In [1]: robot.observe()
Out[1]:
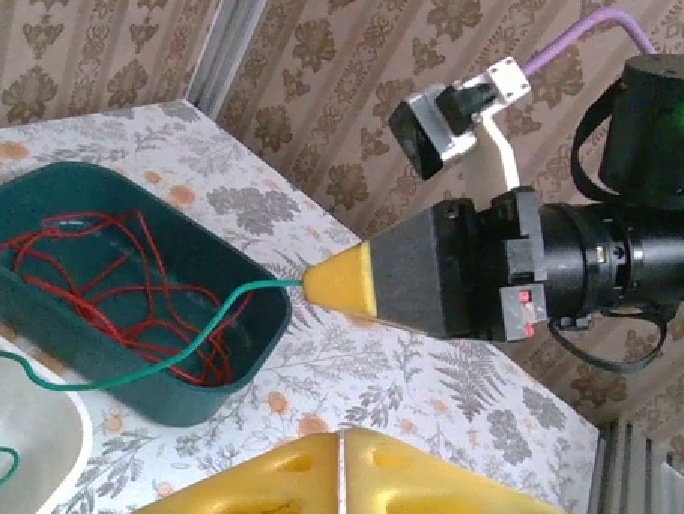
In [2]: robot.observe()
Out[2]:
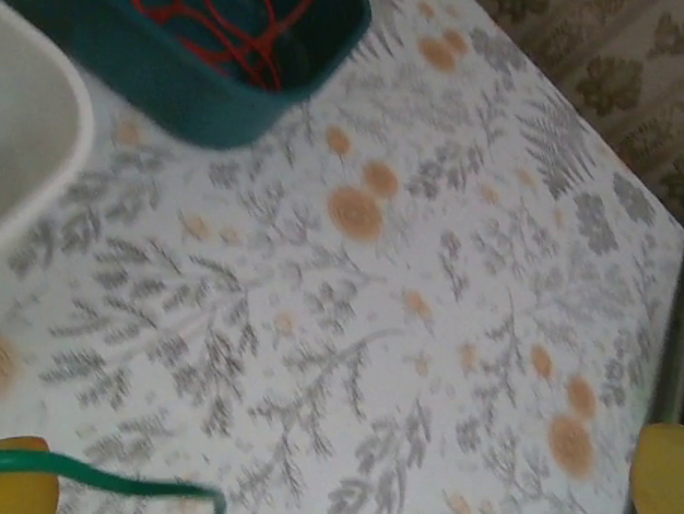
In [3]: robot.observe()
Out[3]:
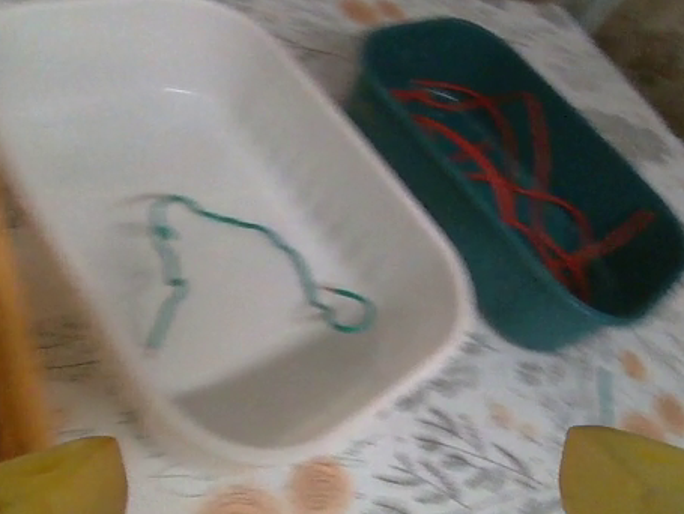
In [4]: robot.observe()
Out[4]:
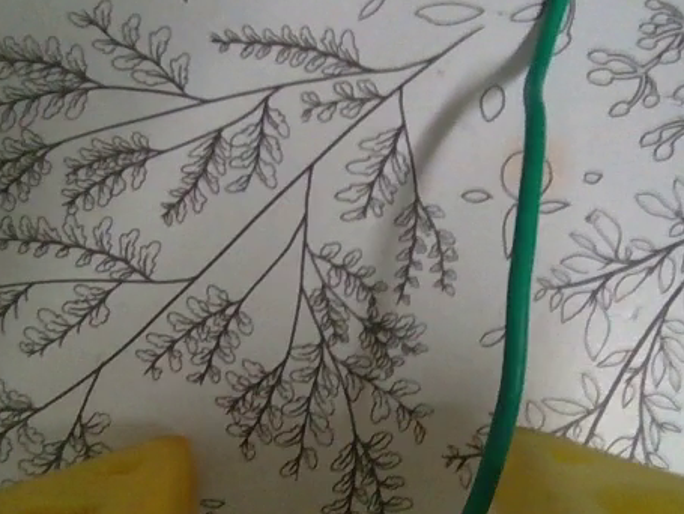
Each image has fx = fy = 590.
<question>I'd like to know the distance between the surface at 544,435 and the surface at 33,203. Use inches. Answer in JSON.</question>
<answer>{"estimate_in": 3.5}</answer>
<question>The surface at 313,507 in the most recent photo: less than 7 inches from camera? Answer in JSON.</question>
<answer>{"estimate": true}</answer>
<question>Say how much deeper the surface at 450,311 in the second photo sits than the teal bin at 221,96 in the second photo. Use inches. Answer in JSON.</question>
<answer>{"estimate_in": 3.9}</answer>
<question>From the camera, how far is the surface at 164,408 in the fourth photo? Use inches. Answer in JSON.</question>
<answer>{"estimate_in": 3.8}</answer>
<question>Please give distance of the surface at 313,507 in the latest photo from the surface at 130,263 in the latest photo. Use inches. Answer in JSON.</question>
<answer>{"estimate_in": 2.0}</answer>
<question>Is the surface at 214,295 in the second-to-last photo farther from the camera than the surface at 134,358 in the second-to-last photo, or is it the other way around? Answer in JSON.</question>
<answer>{"estimate": "surface at 214,295 in the second-to-last photo"}</answer>
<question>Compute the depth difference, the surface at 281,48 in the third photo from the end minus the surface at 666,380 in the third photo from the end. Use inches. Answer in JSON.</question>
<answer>{"estimate_in": -3.0}</answer>
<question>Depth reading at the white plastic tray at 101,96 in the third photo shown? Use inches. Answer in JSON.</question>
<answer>{"estimate_in": 12.8}</answer>
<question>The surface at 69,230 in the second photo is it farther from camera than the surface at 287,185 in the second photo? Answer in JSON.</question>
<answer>{"estimate": false}</answer>
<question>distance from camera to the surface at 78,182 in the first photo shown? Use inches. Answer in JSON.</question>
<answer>{"estimate_in": 20.0}</answer>
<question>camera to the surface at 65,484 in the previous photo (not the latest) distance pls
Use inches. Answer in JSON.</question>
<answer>{"estimate_in": 3.0}</answer>
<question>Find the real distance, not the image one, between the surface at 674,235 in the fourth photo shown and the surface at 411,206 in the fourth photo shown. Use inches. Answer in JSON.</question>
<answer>{"estimate_in": 1.8}</answer>
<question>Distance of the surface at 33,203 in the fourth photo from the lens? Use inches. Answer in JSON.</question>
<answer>{"estimate_in": 3.7}</answer>
